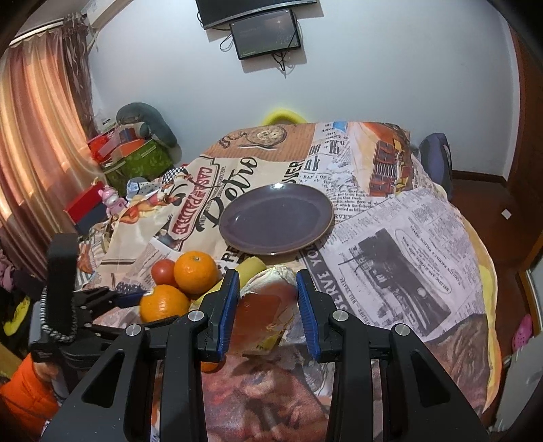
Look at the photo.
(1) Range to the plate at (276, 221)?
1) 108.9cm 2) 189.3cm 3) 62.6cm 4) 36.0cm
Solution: 4) 36.0cm
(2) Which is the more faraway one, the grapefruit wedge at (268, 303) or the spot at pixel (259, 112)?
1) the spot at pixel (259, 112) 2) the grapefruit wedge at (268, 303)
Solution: 1) the spot at pixel (259, 112)
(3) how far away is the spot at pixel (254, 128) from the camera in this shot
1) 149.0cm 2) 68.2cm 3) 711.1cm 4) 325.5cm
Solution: 2) 68.2cm
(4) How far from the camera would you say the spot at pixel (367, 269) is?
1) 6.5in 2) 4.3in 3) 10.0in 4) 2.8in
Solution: 3) 10.0in
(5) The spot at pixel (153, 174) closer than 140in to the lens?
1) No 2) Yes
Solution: 2) Yes
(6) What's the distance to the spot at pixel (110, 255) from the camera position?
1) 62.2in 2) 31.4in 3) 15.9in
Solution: 3) 15.9in
